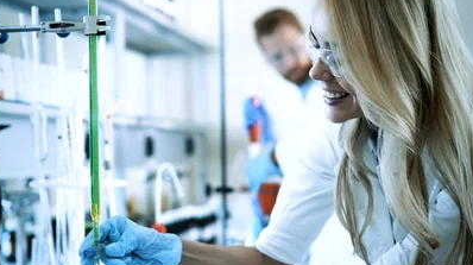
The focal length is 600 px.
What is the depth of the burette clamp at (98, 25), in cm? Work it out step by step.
Endpoints: (84, 26), (110, 26)
Physical size ≈ 4.1 cm
Apparent size = 110 - 84 = 26 px
Depth = focal length · physical size / apparent size = 600 · 4.1 / 26 = 94.6 cm
